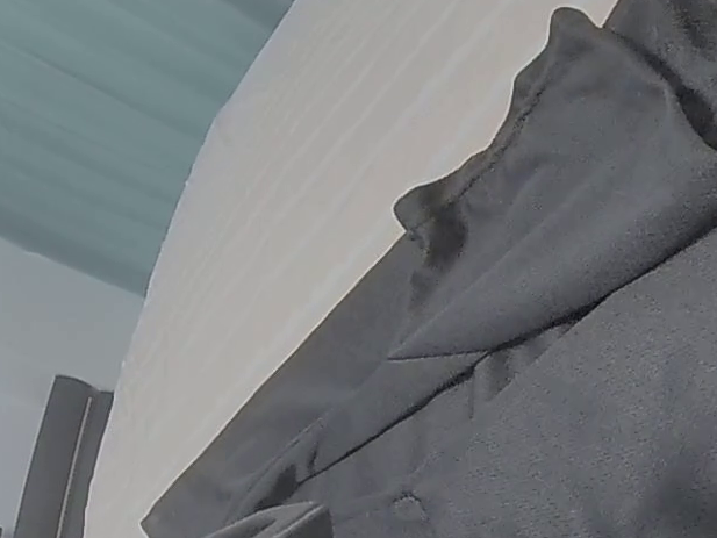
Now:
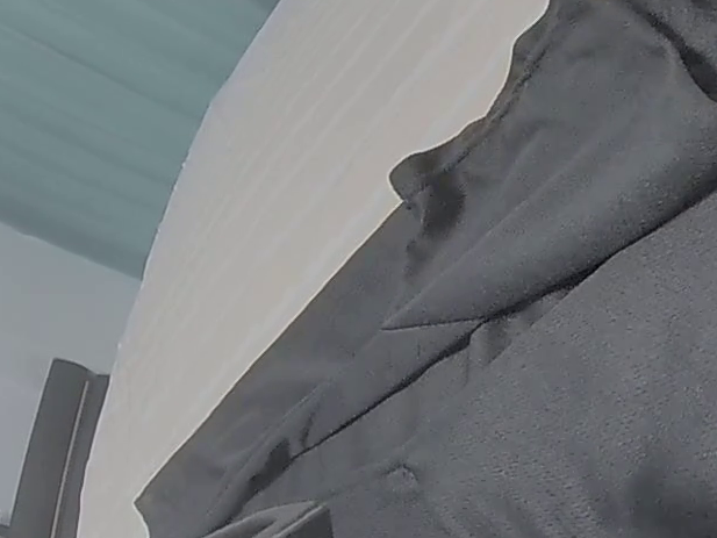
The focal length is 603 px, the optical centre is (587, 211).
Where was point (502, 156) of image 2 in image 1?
[504, 189]
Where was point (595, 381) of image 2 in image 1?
[596, 417]
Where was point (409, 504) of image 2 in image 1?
[416, 532]
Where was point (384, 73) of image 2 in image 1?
[386, 100]
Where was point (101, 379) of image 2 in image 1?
[104, 396]
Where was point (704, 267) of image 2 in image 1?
[700, 308]
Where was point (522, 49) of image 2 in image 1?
[523, 84]
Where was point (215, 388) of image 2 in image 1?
[221, 411]
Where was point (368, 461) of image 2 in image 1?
[376, 489]
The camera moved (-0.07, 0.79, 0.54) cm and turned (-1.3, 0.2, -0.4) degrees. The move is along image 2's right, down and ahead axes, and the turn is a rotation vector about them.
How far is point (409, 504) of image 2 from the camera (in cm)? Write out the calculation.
Match in image 1: (416, 532)
Lens distortion: too large to triangulate
Depth ≈ 19.1 cm
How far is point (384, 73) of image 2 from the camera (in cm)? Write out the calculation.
Match in image 1: (386, 100)
Lens distortion: too large to triangulate
Depth ≈ 43.5 cm
